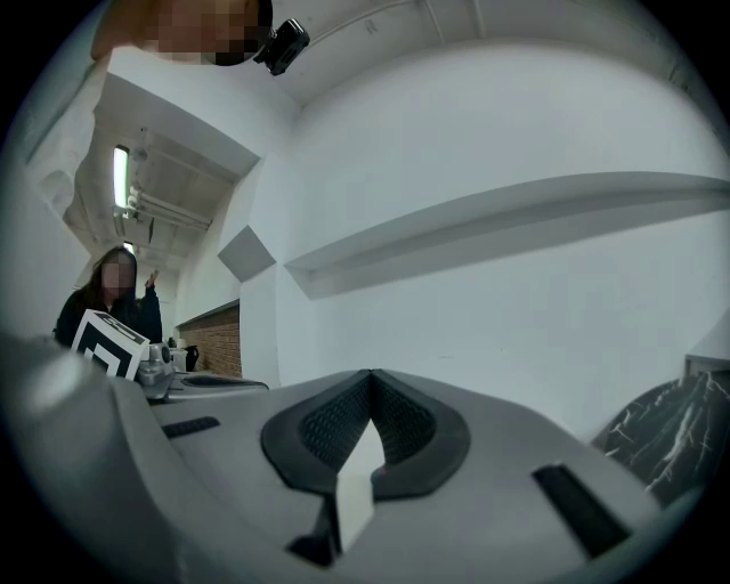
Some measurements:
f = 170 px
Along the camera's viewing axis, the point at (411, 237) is 61.1 centimetres out.
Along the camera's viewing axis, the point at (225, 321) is 135.1 centimetres out.
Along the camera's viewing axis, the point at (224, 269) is 120.7 centimetres out.
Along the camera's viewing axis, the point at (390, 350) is 59.5 centimetres out.
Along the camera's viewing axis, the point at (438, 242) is 56.3 centimetres out.
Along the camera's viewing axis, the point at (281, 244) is 71.7 centimetres out.
